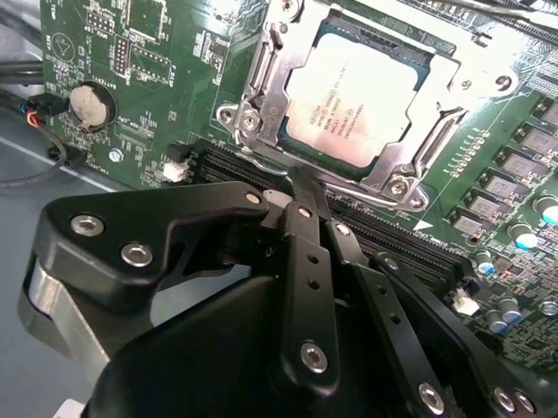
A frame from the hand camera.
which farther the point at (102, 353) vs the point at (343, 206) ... the point at (343, 206)
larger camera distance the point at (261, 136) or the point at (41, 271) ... the point at (261, 136)
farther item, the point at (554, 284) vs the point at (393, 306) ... the point at (554, 284)
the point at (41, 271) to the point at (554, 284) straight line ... 20.1 centimeters
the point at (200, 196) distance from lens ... 10.0 centimeters
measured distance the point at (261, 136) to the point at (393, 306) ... 9.1 centimeters
